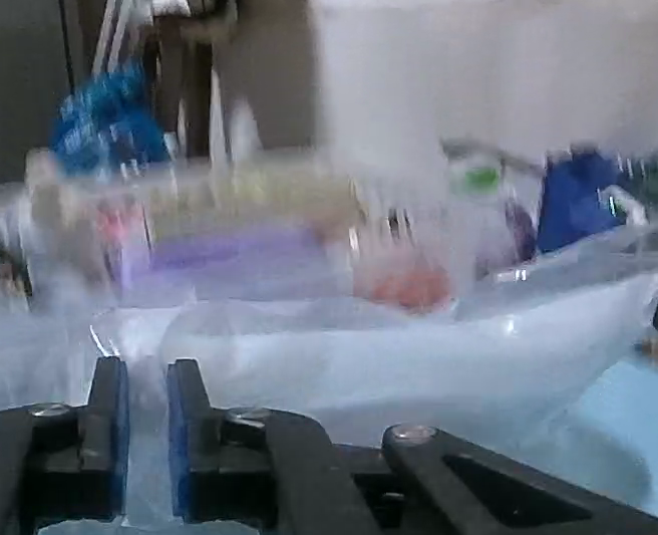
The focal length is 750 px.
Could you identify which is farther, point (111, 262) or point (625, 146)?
point (625, 146)

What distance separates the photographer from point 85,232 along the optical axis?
1.064 ft

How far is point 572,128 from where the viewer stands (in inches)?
39.32

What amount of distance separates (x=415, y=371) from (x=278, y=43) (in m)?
1.42

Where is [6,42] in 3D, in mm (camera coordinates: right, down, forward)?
(-1167, -831, 2483)

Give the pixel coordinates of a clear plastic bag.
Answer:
(396,348)

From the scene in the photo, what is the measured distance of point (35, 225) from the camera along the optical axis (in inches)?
12.41

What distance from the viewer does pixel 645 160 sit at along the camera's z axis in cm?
86.2

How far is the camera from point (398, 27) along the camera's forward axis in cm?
122.3

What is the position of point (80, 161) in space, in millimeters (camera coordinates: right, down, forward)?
(-569, -245, 1649)

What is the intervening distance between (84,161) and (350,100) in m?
0.66

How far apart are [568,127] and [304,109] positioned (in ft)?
2.09

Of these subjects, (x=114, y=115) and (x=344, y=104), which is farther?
(x=114, y=115)

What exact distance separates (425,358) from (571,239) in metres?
0.73

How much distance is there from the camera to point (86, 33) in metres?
2.63

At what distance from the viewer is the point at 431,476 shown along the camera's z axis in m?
0.09

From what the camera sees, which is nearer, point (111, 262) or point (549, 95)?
point (111, 262)

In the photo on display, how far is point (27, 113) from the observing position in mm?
2600
